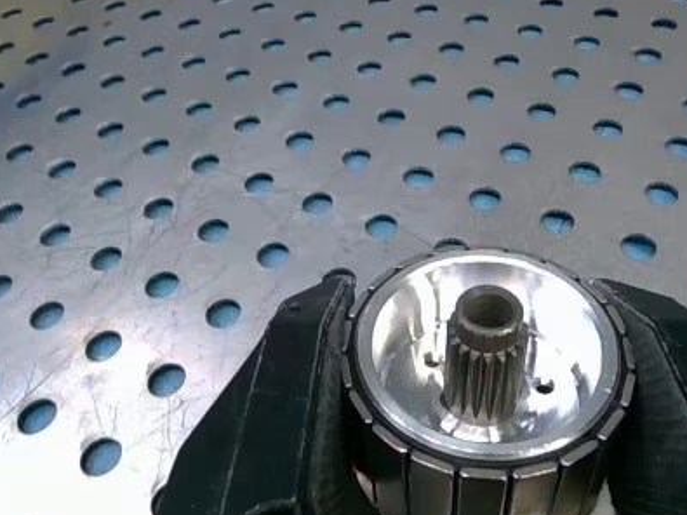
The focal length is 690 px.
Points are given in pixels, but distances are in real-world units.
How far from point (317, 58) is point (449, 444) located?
0.13 m

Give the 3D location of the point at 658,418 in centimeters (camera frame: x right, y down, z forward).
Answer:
(3.4, 1.7, 7.2)

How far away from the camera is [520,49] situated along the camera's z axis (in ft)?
0.55

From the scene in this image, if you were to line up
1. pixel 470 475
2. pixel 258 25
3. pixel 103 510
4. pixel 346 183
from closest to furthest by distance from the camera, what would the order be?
1. pixel 470 475
2. pixel 103 510
3. pixel 346 183
4. pixel 258 25

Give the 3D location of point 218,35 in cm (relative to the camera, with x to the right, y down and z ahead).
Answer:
(-3.4, -6.2, 19.4)

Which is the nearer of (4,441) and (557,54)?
(4,441)

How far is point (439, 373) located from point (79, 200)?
0.333ft

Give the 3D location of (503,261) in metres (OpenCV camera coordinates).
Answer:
(0.021, 0.001, 0.090)

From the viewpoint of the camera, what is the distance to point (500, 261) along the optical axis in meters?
0.09

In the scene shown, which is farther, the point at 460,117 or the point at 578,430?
the point at 460,117

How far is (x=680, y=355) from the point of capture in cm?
7.2

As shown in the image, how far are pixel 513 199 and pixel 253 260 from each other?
53mm

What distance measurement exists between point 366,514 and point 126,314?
2.45 inches

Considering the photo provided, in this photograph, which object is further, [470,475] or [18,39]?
[18,39]

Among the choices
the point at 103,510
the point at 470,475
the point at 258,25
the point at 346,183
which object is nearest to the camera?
the point at 470,475

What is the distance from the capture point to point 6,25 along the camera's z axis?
0.22 metres

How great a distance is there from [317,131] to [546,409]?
3.81 inches

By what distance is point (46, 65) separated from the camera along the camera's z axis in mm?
198

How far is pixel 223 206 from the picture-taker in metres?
0.15

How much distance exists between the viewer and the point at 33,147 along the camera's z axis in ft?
0.57

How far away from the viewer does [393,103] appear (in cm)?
16.2

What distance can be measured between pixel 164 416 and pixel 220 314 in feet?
0.07

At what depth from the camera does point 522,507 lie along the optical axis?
3.03 inches
